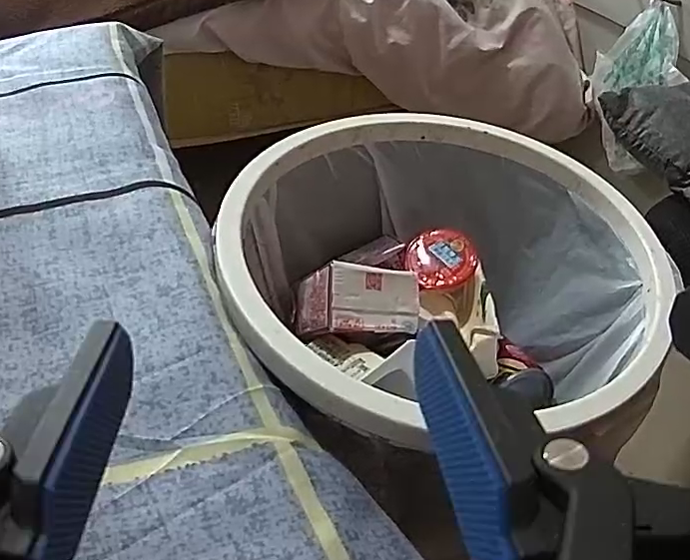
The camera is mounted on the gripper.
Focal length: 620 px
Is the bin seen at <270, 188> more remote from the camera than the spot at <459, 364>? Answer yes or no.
Yes
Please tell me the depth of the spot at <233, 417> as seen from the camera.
216 mm
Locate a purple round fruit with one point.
Not in view
